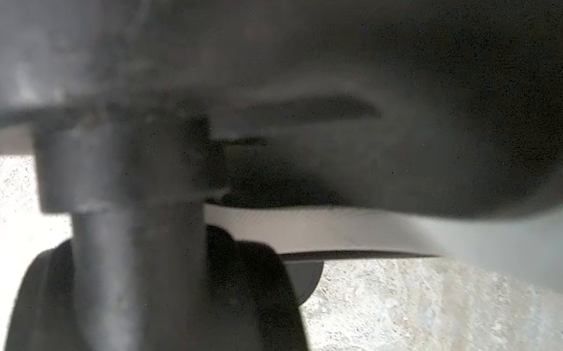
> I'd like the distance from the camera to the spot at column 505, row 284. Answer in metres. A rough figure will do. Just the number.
0.27
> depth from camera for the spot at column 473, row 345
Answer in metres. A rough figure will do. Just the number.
0.27
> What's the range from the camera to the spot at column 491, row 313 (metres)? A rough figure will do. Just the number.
0.27
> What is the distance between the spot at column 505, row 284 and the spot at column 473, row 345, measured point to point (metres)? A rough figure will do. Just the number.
0.04
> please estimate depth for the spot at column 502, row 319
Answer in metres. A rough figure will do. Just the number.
0.27
